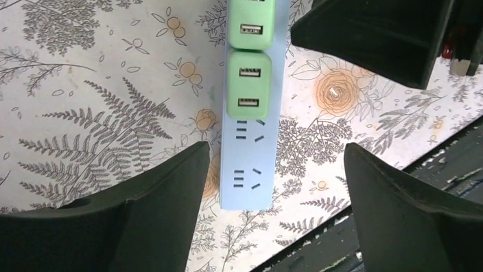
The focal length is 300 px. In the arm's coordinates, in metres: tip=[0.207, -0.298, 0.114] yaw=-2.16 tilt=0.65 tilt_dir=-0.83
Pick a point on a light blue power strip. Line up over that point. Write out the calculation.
Light blue power strip: pixel (248, 143)
Where the gripper would land: (255, 101)
Offset right in the image ≈ -0.008 m
Offset up in the image ≈ -0.027 m
Image right, in the arm's axes = (cos(yaw), sin(yaw)) = (cos(-2.16), sin(-2.16)) = (-0.556, -0.831)
Image up, in the arm's axes = (-sin(yaw), cos(yaw)) = (0.831, -0.556)
Move = offset right × image right + offset up × image up = -0.008 × (-0.556, -0.831) + (-0.027) × (0.831, -0.556) = (-0.018, 0.022) m
Target = tip + move = (0.207, -0.298) + (-0.018, 0.022) = (0.189, -0.276) m
Length of the move = √((-0.018)² + 0.022²) = 0.028 m
Lined up already (within 0.02 m)? 0.028 ≥ 0.02, so no
